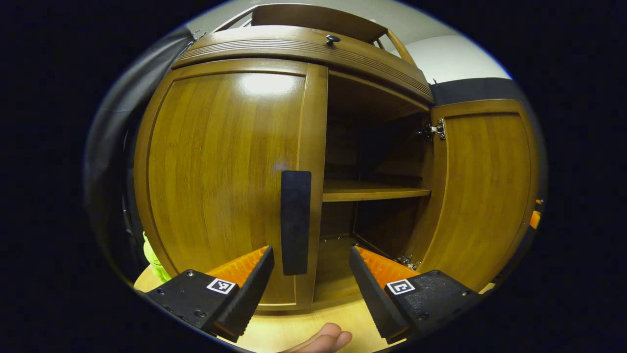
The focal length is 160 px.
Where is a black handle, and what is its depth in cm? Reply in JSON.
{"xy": [295, 178], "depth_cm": 13.7}
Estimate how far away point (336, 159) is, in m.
0.494
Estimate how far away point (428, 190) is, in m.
0.259
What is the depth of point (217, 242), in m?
0.143
